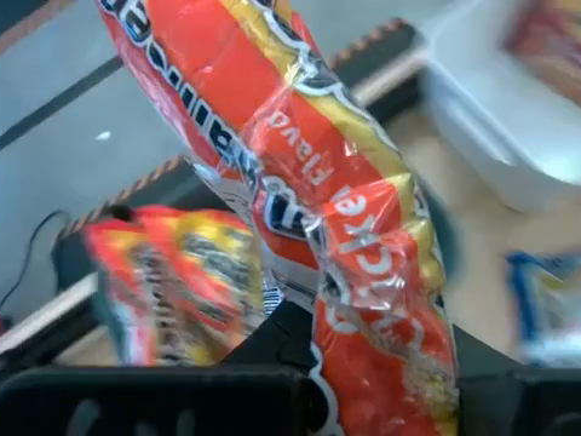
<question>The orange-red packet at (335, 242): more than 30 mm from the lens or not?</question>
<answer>yes</answer>
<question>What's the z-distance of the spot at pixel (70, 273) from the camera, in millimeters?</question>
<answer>Looks like 1166 mm.</answer>
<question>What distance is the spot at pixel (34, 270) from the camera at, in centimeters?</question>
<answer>133.6 cm, roughly.</answer>
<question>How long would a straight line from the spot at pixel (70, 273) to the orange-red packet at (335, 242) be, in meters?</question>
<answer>About 1.284 m.</answer>
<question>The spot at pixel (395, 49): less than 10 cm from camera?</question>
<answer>no</answer>
